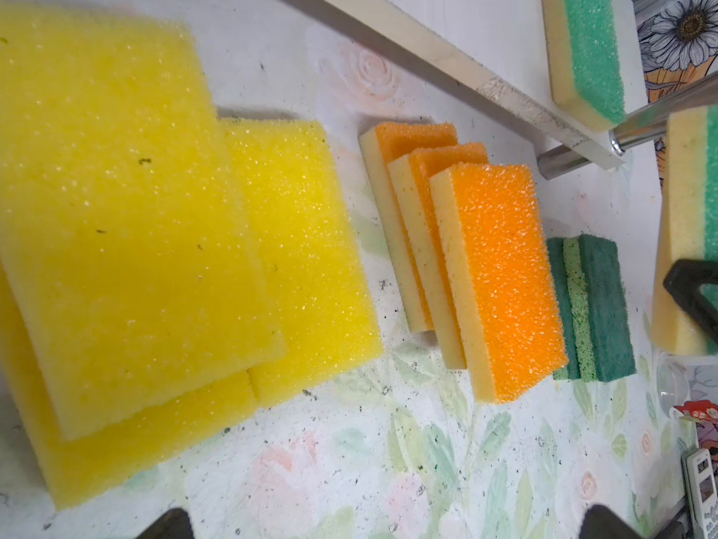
- If the top green sponge located at 586,80 were slid sideways to the farther side edge of the photo, which edge would it reach, right or left?
- Left
- Which direction, left or right, do you sweep the top green sponge located at 586,80 to get it closer to the gripper, as the camera sees it?
- Left
- Using screen coordinates where y increases downward, is the dy needed to move a cursor from the orange sponge located at 483,196 to the top green sponge located at 586,80 positive or negative?
- Negative
